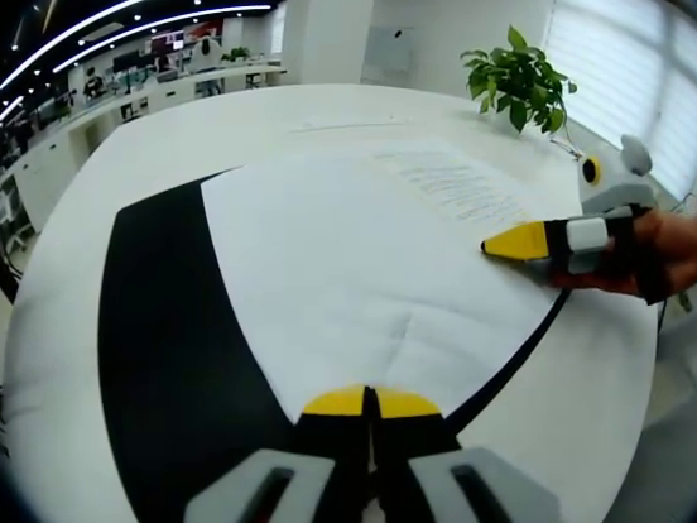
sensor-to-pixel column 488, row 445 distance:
0.100 m
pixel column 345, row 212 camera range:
0.222 m
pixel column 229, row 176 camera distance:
0.265 m
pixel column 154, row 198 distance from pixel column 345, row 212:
0.217 m
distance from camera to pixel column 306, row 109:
0.518 m
